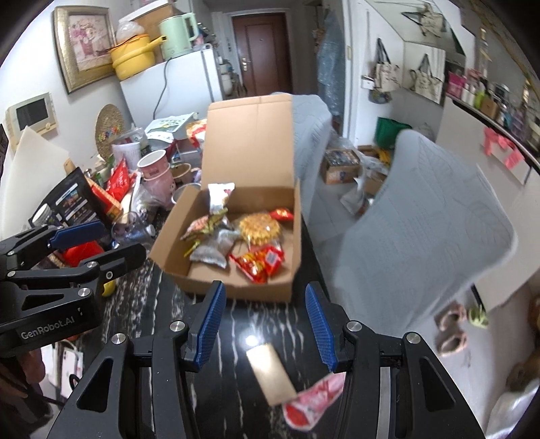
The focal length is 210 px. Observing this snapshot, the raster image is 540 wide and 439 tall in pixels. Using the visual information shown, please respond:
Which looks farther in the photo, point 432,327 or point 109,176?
point 432,327

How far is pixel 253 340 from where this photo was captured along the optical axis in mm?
331

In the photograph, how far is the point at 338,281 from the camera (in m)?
0.65

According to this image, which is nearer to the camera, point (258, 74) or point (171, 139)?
point (171, 139)

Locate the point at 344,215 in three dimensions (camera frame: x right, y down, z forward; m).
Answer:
(0.589, -0.114, 1.481)

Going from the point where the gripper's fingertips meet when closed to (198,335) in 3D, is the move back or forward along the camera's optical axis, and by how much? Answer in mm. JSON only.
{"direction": "back", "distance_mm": 61}

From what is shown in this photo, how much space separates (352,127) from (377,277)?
167.9 cm

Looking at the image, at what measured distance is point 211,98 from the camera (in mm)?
856

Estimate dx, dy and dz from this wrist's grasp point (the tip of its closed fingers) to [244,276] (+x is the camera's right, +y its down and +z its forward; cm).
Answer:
(-4.4, 5.6, 28.6)

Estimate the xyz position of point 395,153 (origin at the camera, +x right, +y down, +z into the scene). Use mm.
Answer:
(374, -224, 484)

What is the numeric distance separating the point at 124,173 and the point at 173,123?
32.9 cm

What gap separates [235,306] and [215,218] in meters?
0.18

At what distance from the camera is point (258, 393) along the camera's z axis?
26.5cm

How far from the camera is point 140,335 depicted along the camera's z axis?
34.0cm

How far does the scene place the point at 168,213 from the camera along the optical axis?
1.901ft

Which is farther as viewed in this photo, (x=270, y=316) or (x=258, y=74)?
(x=258, y=74)

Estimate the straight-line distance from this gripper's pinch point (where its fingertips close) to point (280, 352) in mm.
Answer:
251

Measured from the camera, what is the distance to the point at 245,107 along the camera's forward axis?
0.46 m

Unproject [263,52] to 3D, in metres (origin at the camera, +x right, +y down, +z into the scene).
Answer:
(-0.042, -3.013, 2.559)

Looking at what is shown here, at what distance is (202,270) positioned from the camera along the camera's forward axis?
0.43 m

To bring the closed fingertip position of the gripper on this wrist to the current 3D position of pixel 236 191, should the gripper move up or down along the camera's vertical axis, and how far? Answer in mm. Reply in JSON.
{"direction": "up", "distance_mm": 129}

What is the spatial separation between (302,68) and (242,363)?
3484 millimetres

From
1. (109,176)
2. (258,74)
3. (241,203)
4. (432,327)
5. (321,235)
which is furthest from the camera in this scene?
(258,74)

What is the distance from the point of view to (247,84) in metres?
2.96

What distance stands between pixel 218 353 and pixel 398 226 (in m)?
0.54

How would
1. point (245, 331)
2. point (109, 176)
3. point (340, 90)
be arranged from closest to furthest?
point (245, 331), point (109, 176), point (340, 90)

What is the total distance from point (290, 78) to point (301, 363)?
4.01 metres
